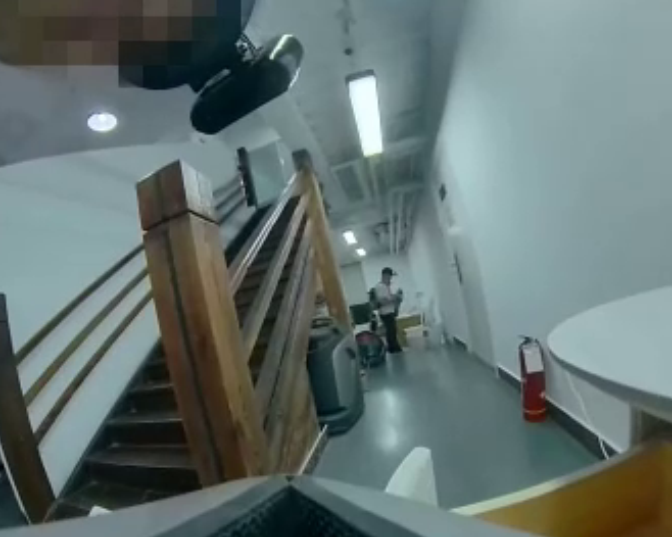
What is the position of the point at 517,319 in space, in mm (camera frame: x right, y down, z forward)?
(1221, 301, 1919)

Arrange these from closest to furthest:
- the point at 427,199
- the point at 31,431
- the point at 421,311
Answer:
the point at 31,431
the point at 427,199
the point at 421,311

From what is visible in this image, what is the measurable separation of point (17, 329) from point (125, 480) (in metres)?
1.046

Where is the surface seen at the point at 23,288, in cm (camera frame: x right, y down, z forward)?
(-178.5, 2.8, 127.1)

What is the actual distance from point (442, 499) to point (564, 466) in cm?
57.5

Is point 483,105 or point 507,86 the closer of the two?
point 507,86

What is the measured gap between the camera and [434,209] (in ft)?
13.058

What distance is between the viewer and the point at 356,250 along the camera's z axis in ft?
17.031

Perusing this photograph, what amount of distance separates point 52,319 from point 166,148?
2.529m

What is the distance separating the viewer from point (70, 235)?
1705mm

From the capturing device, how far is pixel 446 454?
1.432m

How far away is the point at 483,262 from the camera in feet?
8.207

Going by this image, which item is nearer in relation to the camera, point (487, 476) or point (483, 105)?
point (487, 476)

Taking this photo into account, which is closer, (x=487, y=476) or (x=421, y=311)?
(x=487, y=476)

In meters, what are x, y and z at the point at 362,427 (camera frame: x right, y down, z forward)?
(0.210, 1.127, 2.010)

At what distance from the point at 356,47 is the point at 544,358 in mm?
2375

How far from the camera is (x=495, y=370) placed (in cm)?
254.8

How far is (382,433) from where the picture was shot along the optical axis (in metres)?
1.849

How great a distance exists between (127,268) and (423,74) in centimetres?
297.1

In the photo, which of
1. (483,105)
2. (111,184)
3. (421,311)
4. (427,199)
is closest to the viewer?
(483,105)

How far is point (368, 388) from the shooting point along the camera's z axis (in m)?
2.913

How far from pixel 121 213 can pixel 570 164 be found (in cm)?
292.9

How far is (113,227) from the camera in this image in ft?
7.010
